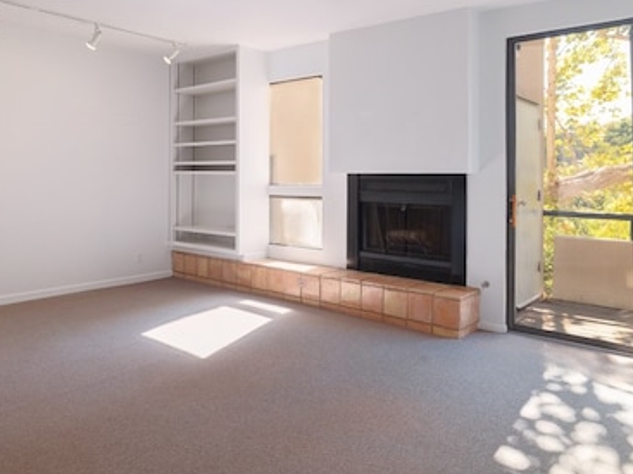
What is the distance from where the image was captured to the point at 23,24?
4.78m

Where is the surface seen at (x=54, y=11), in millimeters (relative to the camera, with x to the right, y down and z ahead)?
(-2386, -2053, 4304)

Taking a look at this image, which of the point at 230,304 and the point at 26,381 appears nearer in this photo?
the point at 26,381

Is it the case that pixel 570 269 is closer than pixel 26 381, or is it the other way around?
pixel 26 381

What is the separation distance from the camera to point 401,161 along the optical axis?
4748 millimetres

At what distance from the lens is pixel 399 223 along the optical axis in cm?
512

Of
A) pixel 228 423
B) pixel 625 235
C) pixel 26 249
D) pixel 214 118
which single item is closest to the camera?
pixel 228 423

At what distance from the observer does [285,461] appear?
2413mm

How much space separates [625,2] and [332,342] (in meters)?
3.43

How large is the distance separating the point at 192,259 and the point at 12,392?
133 inches

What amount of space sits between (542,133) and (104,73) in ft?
15.4

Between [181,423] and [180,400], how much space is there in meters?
0.28

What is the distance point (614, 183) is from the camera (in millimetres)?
4095

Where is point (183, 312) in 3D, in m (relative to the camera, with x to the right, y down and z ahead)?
(-1.30, 0.73, 4.88)

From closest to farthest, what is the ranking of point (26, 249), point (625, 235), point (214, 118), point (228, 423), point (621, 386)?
point (228, 423) → point (621, 386) → point (625, 235) → point (26, 249) → point (214, 118)

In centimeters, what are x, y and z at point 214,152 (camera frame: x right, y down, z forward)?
(-133, -110, 642)

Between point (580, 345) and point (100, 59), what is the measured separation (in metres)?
5.59

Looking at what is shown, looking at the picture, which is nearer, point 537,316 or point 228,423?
point 228,423

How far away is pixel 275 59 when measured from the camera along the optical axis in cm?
590

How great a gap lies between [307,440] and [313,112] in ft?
12.8

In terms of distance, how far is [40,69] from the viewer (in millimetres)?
5065

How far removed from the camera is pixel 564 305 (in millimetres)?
4541

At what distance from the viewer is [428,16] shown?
4473 mm
